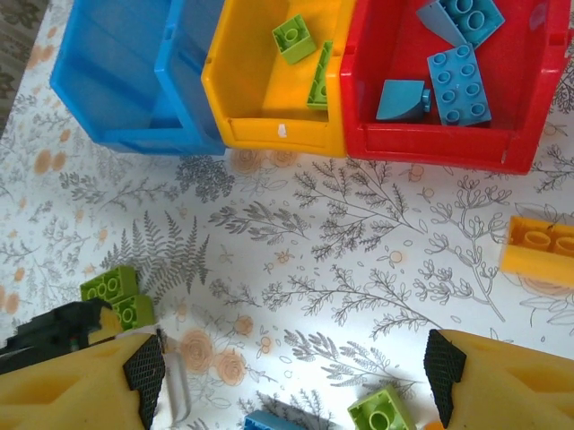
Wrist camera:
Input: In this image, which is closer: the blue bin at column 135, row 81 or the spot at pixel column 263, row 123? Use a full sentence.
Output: Between the blue bin at column 135, row 81 and the spot at pixel column 263, row 123, the one closer to the camera is the spot at pixel column 263, row 123.
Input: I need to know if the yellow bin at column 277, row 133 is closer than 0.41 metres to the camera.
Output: Yes
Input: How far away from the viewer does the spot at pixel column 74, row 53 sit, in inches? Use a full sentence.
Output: The range from the camera to the spot at pixel column 74, row 53 is 13.1 inches.
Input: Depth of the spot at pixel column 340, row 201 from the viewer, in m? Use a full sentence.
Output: The depth of the spot at pixel column 340, row 201 is 0.296 metres.
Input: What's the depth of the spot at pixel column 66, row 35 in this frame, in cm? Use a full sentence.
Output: The distance from the camera to the spot at pixel column 66, row 35 is 32.9 centimetres.
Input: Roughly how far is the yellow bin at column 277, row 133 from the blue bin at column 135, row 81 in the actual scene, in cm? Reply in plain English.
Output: Straight-line distance, the yellow bin at column 277, row 133 to the blue bin at column 135, row 81: 21.0 centimetres.
